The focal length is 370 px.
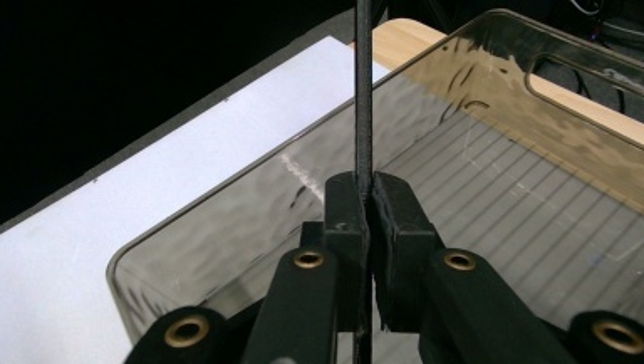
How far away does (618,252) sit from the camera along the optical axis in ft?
0.65

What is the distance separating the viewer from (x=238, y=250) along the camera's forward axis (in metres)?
0.21

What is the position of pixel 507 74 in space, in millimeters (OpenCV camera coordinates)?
(128, -74, 248)

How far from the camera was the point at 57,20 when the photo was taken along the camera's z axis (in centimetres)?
41.7

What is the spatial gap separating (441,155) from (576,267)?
0.10 metres

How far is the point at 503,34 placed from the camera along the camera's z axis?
233mm

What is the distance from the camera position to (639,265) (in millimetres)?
193

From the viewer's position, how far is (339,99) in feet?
1.01

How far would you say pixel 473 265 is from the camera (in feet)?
0.22

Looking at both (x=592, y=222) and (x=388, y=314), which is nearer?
(x=388, y=314)

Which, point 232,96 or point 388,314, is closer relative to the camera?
point 388,314

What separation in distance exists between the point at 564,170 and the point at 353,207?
21.3 cm

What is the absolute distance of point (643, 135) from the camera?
206mm

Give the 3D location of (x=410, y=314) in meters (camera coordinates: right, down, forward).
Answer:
(0.018, 0.027, 0.075)

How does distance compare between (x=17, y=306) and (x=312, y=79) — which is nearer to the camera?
(x=17, y=306)

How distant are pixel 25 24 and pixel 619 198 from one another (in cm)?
56.4

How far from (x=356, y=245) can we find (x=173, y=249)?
13.5cm
